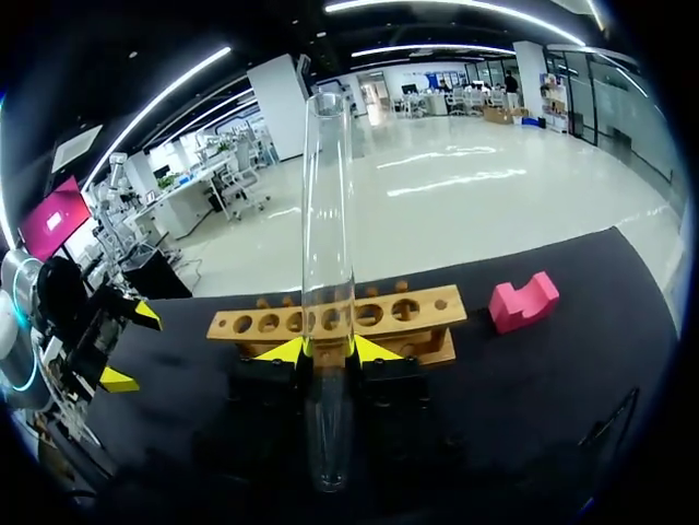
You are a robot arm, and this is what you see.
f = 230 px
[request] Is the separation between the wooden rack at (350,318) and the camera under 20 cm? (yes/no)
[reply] Yes.
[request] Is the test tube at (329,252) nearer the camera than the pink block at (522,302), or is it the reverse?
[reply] The test tube.
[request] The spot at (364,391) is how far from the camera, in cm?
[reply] 7.6 cm.
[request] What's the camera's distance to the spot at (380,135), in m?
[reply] 4.376 m.
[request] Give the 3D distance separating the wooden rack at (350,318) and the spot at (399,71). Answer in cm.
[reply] 719.4 cm.
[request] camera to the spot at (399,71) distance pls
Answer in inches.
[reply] 188.5 in.
